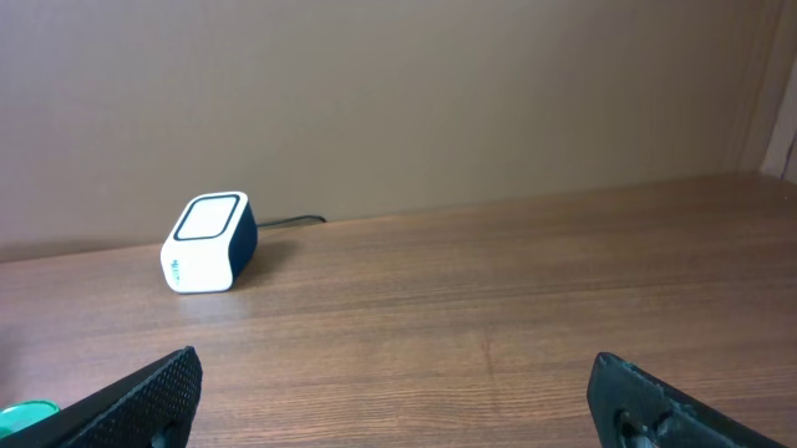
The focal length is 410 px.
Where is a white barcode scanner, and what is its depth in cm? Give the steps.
Location: (212, 242)
Endpoints: (164, 245), (257, 239)
Size in the image = sqrt((257 - 164)**2 + (245 - 239)**2) = 93 px
Physical size ~ 11.3 cm
Distance = focal length * physical size / size in the image = 410 * 11.3 / 93 = 49.8 cm
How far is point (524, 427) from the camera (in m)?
0.278
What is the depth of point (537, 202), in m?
0.610
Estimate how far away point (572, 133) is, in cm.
58.7
